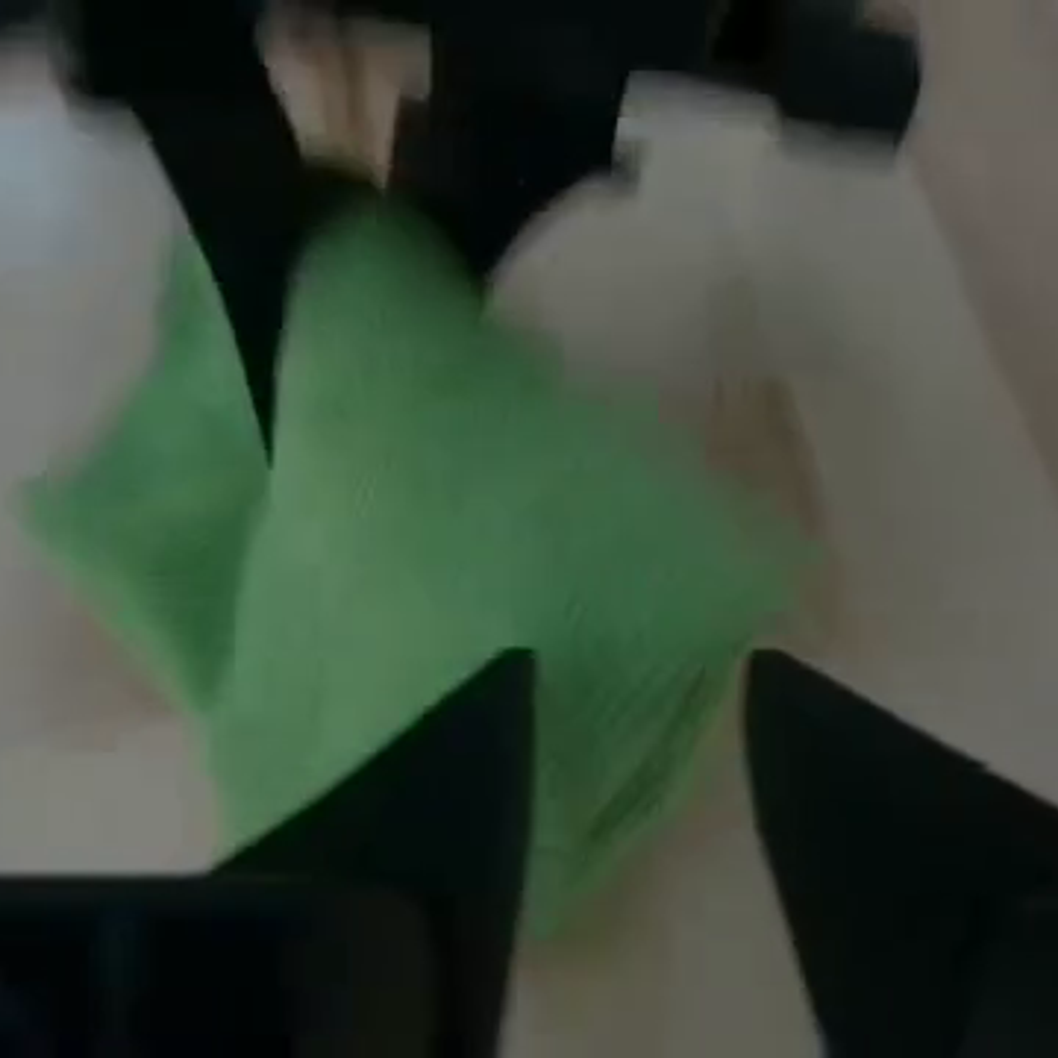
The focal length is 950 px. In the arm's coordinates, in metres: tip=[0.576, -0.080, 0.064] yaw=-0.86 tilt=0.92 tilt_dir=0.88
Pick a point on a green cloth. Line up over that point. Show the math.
Green cloth: at (483, 515)
Going straight down, the gripper lands at: (716, 840)
Error right in the picture ≈ -0.026 m
Error up in the picture ≈ 0.037 m
Picture right, in the arm's axes = (cos(yaw), sin(yaw)) = (cos(-0.86), sin(-0.86)) = (0.652, -0.758)
Picture up, in the arm's axes = (-sin(yaw), cos(yaw)) = (0.758, 0.652)
Move = error right · picture right + error up · picture up = -0.026 · (0.652, -0.758) + 0.037 · (0.758, 0.652) = (0.011, 0.044) m
Goal = tip + move = (0.576, -0.080) + (0.011, 0.044) = (0.587, -0.036) m
Length of the move = √(0.011² + 0.044²) = 0.045 m
Lined up before moving (within 0.02 m)? 0.045 ≥ 0.02, so no
